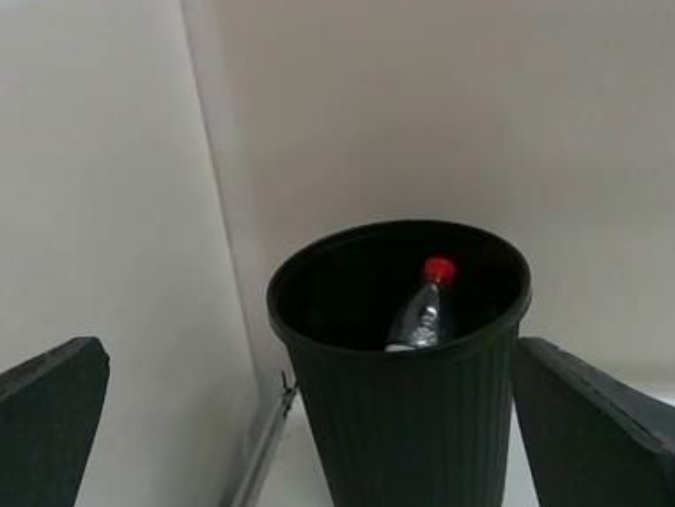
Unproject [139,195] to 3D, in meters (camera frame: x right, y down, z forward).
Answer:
(-0.186, -0.054, 0.655)

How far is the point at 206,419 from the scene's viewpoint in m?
0.80

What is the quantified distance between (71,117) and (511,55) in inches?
16.86

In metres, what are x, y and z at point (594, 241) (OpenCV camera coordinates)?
(0.291, -0.013, 0.782)

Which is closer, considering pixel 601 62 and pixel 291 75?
pixel 601 62

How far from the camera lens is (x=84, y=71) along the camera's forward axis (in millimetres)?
568

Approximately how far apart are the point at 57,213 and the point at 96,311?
9.3 centimetres

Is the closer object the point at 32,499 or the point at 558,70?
the point at 32,499

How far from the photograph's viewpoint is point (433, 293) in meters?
0.70

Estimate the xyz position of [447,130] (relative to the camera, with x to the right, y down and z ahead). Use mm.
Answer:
(120, -134, 759)

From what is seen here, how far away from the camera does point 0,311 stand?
462 mm

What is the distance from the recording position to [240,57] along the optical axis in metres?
0.77

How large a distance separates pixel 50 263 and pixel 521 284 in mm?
378

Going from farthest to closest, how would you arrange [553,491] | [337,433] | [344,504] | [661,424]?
[344,504] → [337,433] → [553,491] → [661,424]

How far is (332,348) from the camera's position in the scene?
53.7 centimetres

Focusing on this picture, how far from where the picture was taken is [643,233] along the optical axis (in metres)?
0.77

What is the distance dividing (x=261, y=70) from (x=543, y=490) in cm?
70.0

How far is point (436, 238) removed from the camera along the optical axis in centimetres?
71.2

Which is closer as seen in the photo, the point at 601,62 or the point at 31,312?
the point at 31,312

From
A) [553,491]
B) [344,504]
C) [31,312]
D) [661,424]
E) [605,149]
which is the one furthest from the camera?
[605,149]

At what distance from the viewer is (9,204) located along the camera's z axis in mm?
473

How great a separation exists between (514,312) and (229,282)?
1.433ft

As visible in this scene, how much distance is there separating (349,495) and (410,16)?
1.575 feet
